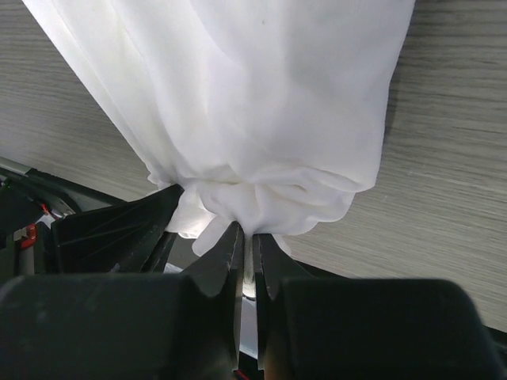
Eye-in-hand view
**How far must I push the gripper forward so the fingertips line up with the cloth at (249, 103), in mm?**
21 mm.

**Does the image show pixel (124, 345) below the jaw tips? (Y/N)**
Y.

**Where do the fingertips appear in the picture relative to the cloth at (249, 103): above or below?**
Below.

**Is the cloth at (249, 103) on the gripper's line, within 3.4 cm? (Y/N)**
N.

